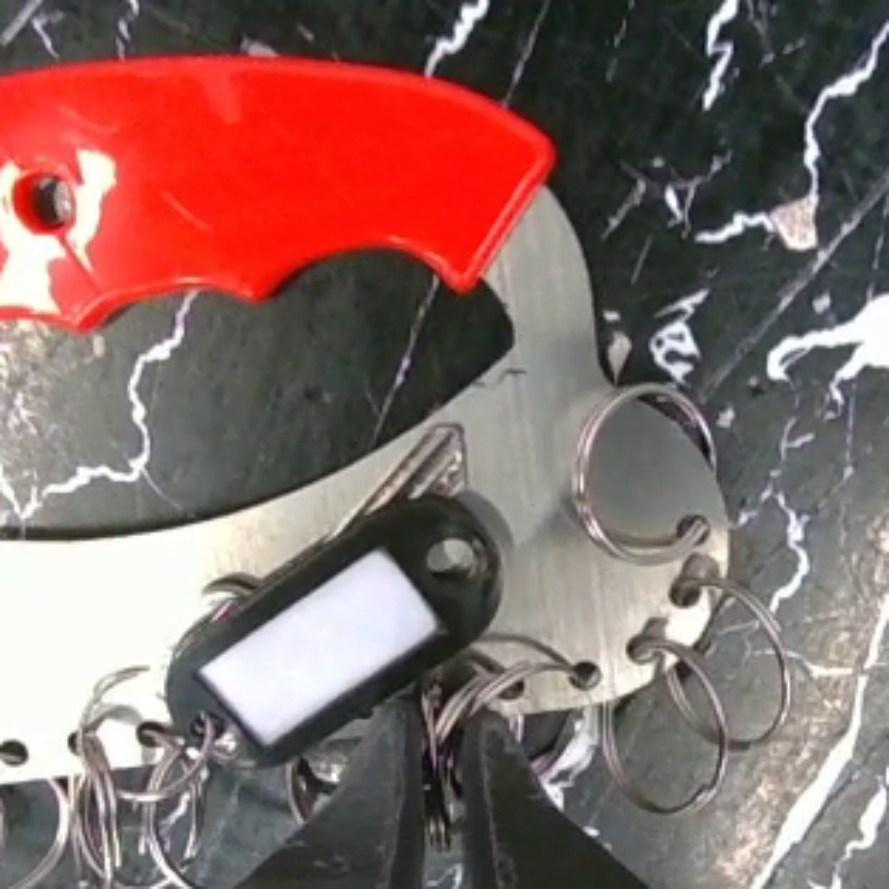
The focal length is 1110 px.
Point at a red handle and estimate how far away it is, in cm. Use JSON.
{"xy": [63, 193], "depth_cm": 13.2}
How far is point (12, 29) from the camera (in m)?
0.128
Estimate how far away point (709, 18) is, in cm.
12.8
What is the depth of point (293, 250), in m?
0.134
